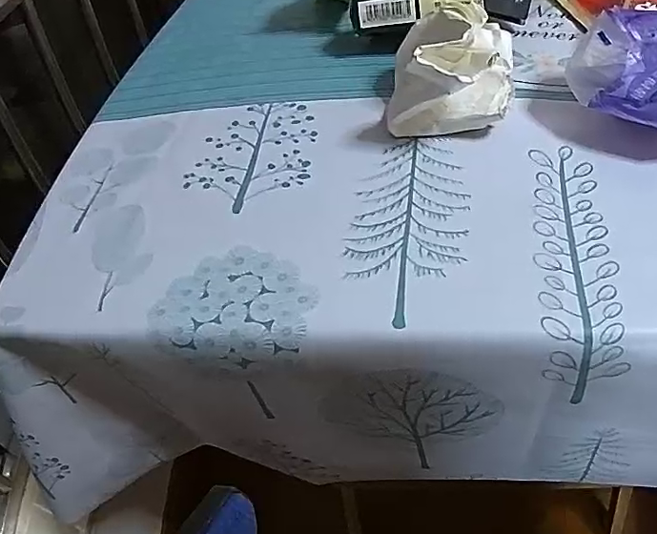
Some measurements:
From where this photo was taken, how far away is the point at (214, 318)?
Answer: Depth: 28.1 centimetres.
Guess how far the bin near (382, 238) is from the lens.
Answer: No bin in view, so I can't say.
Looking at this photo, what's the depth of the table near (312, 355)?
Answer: I'd estimate 26.9 centimetres.
